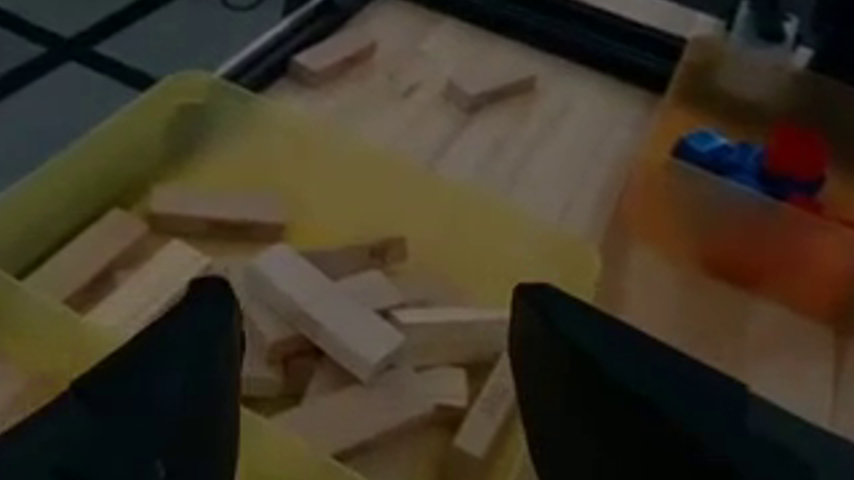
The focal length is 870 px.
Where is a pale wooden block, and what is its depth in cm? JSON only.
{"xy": [294, 289], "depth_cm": 38.8}
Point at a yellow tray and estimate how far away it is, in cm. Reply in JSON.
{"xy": [201, 132], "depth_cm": 51.2}
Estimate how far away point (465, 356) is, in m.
0.425
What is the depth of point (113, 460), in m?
0.062
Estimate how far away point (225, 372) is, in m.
0.087
